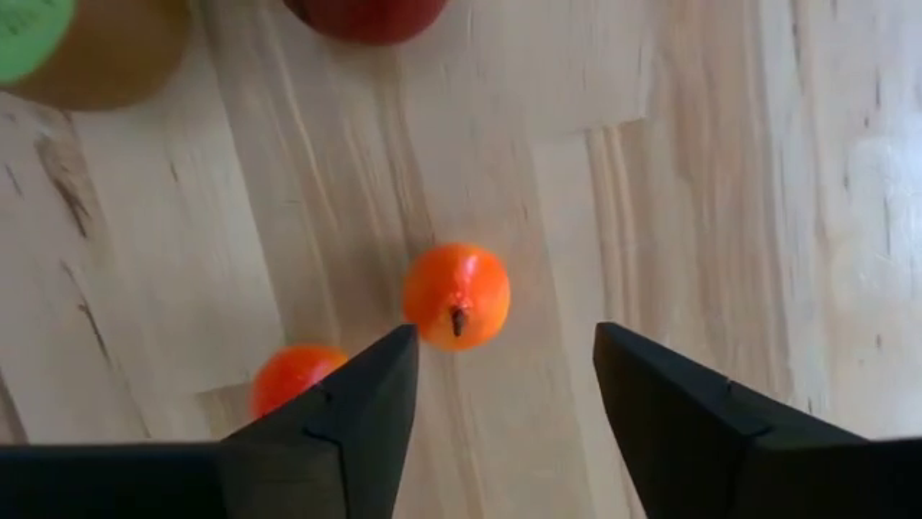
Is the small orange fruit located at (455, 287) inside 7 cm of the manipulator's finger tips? yes
